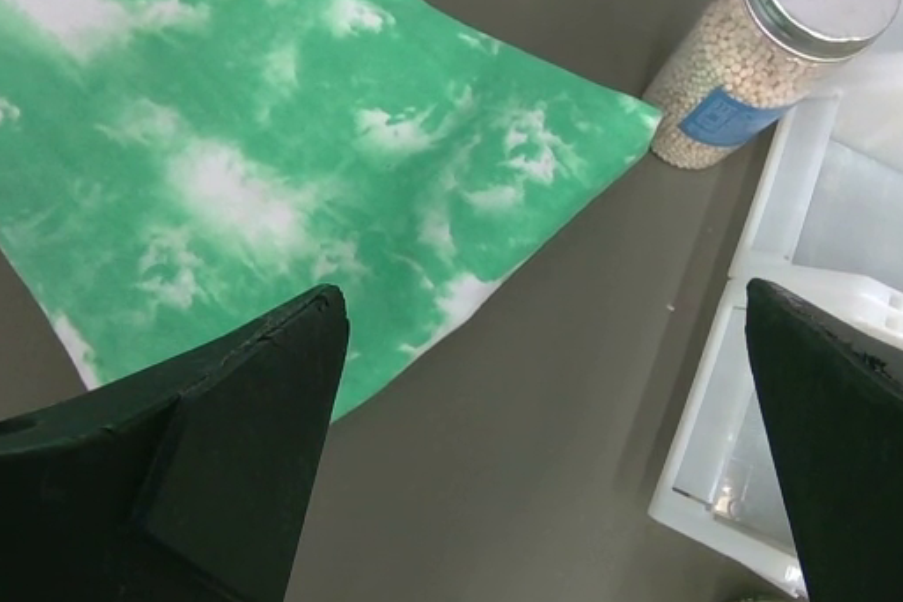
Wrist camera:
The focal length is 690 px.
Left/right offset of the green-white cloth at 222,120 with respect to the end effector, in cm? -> 15.0 to the left
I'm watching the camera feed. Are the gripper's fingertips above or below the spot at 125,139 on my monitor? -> below
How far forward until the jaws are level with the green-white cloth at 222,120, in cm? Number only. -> 15.5
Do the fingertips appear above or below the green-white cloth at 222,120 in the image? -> below
